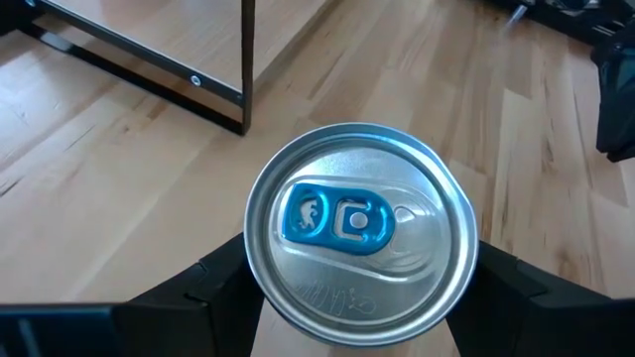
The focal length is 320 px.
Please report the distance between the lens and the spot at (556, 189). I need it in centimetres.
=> 29.2
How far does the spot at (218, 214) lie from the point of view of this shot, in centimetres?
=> 20.9
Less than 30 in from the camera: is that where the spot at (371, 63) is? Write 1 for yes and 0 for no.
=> 1
